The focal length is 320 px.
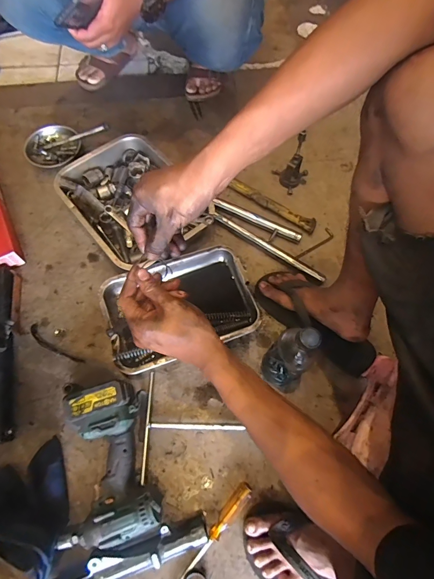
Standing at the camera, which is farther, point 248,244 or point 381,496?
point 248,244

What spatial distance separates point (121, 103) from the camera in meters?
1.021

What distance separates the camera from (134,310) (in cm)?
35.4

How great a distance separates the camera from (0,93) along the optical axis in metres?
1.068

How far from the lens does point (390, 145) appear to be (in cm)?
29.3

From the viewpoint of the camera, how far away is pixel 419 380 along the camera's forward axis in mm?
343

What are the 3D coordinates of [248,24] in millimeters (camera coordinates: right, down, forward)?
(68, -564, 689)

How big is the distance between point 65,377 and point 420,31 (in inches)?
28.46

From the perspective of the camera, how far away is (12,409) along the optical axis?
0.632 m

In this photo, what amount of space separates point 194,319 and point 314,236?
53.4cm

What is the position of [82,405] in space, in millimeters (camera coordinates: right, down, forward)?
(-234, 201, 563)

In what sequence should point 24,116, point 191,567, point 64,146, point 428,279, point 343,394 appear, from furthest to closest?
point 24,116 > point 64,146 > point 343,394 > point 191,567 > point 428,279

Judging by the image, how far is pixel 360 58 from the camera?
10.39 inches

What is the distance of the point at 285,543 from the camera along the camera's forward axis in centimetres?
50.7

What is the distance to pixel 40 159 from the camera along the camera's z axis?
896 mm

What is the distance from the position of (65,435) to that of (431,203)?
67.7cm

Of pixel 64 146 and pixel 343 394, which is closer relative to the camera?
pixel 343 394

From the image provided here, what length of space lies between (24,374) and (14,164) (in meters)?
0.603

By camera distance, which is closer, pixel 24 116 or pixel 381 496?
pixel 381 496

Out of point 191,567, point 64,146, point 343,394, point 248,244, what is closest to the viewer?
point 191,567

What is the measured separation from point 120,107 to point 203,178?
0.874 metres

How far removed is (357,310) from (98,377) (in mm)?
517

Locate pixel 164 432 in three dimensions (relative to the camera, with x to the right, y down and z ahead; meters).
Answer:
(-0.099, 0.271, 0.614)
